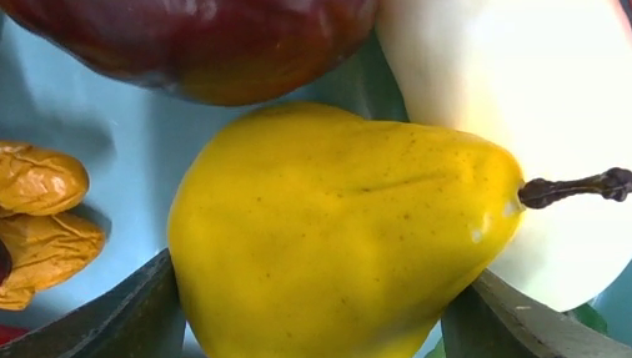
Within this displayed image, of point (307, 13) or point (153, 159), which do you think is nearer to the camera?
point (307, 13)

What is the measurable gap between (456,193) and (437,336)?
0.104 m

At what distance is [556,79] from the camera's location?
0.370 feet

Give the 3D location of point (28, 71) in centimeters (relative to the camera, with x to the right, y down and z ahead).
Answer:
(-8.1, -3.0, 15.2)

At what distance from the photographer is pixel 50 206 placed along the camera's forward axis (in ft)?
0.474

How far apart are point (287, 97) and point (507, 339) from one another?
9.6cm

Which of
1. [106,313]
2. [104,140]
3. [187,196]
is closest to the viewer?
[106,313]

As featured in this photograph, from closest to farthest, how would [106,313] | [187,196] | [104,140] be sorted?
[106,313]
[187,196]
[104,140]

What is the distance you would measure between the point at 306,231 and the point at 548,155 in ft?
0.185

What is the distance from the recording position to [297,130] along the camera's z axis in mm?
120

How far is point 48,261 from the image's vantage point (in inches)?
6.04

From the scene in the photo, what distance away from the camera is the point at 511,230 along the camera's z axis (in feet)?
0.345

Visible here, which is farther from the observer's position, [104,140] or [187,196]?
[104,140]

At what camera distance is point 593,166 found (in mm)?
119

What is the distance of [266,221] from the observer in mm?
112

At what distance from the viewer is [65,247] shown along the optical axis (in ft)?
0.511

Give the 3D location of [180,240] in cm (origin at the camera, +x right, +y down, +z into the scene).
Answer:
(-3.1, 1.4, 12.2)

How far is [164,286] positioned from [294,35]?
0.059m

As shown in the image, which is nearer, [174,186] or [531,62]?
[531,62]

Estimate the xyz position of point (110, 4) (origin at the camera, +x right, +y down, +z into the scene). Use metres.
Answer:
(-0.035, -0.030, 0.094)

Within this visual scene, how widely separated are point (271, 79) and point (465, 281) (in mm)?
57

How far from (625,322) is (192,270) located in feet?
0.483

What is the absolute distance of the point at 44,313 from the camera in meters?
0.173
